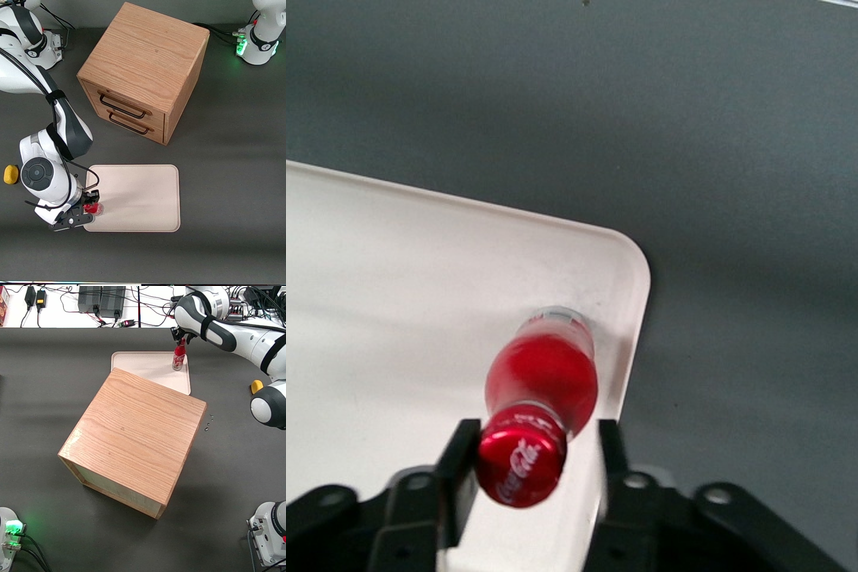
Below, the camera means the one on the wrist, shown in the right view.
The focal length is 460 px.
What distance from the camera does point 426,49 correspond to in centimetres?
30.8

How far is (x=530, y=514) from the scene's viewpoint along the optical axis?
327 millimetres

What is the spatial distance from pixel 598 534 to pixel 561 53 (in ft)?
0.997

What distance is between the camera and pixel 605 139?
12.28 inches

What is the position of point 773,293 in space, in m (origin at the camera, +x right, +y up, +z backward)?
(0.139, -0.005, -0.319)

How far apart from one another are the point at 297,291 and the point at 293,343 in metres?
0.038

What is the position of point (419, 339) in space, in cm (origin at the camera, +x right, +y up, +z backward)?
(-10.7, -3.8, -32.0)

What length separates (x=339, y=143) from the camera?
1.021ft

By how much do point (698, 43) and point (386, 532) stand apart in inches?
12.95

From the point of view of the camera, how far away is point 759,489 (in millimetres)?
328

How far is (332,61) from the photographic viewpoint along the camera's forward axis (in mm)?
308

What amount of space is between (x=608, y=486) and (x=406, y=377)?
0.807 feet

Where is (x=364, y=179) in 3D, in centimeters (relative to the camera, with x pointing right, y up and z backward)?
(-14.1, 7.3, -30.9)

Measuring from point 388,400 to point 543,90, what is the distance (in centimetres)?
24.1

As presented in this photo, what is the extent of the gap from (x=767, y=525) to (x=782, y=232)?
26.3 centimetres

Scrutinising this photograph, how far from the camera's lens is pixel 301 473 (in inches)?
12.82

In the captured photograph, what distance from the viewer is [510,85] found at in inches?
12.18

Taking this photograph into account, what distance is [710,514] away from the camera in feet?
0.316
